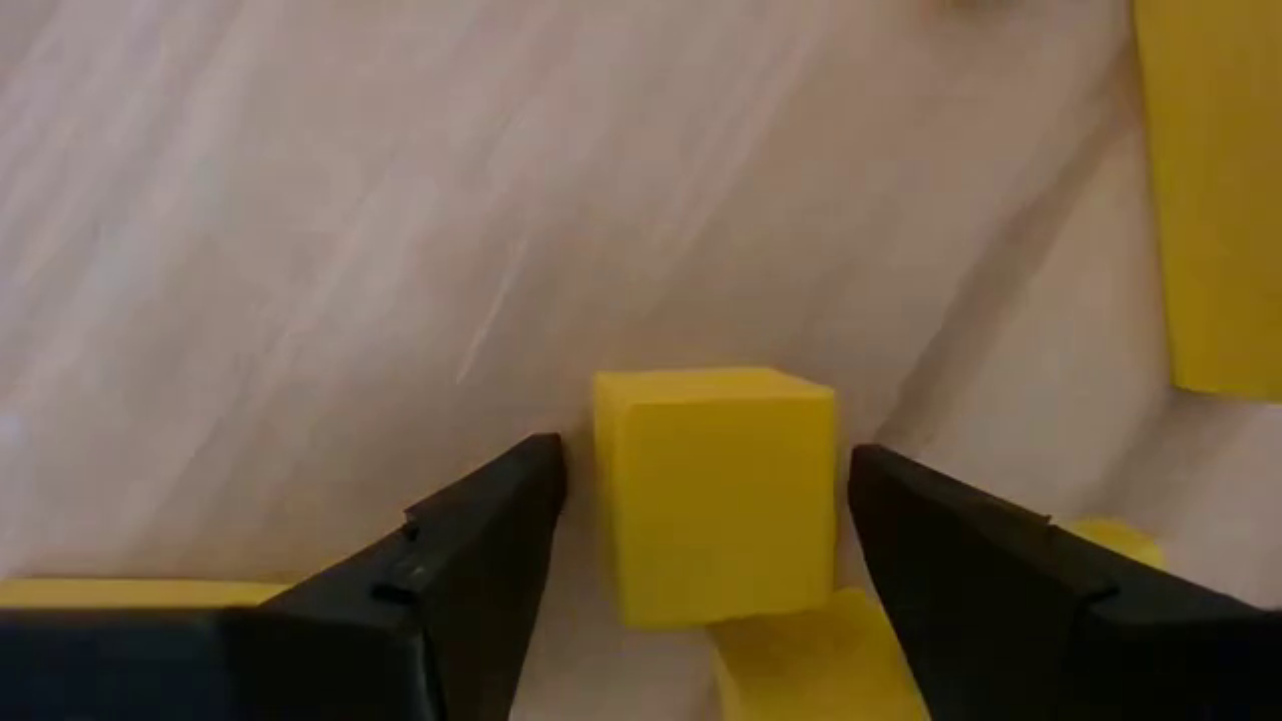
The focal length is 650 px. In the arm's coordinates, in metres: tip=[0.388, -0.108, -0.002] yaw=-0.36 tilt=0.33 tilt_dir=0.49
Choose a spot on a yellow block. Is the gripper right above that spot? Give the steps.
Yellow block: at (716, 491)
Where the gripper would land: (706, 479)
Offset right in the picture ≈ -0.007 m
Offset up in the picture ≈ 0.007 m
Picture right, in the arm's axes = (cos(yaw), sin(yaw)) = (cos(-0.36), sin(-0.36)) = (0.936, -0.352)
Picture up, in the arm's axes = (-sin(yaw), cos(yaw)) = (0.352, 0.936)
Move = offset right * picture right + offset up * picture up = -0.007 * (0.936, -0.352) + 0.007 * (0.352, 0.936) = (-0.004, 0.009) m
New position = tip + move = (0.388, -0.108) + (-0.004, 0.009) = (0.384, -0.099) m
Distance to move = sqrt((-0.004)^2 + 0.009^2) = 0.010 m
Lined up (within 0.02 m)? 0.010 < 0.02, so yes
